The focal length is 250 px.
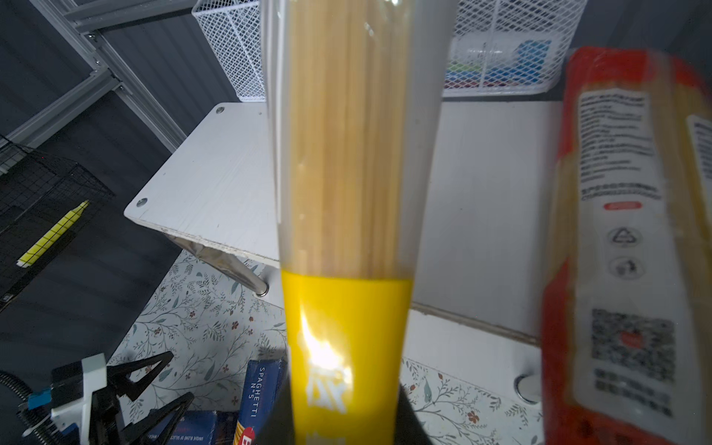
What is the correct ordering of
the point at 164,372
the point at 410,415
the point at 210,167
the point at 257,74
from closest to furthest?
the point at 410,415
the point at 210,167
the point at 257,74
the point at 164,372

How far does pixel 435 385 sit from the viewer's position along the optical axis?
0.414 meters

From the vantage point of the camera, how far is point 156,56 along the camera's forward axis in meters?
0.524

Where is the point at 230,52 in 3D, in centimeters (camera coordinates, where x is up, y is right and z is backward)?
(19.1, -14.0, -30.9)

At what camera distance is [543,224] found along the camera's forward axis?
0.543 feet

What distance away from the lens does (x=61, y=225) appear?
0.417 m

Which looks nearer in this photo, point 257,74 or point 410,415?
point 410,415

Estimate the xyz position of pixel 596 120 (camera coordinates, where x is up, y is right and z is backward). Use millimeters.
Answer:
(58, 164, -161)

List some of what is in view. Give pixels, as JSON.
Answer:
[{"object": "held bag", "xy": [347, 193]}, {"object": "red-clear bag", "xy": [624, 231]}]

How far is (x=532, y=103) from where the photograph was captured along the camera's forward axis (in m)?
0.226

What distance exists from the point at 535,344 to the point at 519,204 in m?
0.086

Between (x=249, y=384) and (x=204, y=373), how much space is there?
14.1 cm

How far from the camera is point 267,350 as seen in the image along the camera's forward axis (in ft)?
1.672

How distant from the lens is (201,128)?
35.3 cm

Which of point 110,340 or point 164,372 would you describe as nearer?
point 164,372

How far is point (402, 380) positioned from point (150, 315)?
2.532 ft

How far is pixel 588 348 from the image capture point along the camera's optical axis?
10.7cm

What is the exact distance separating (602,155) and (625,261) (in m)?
0.065
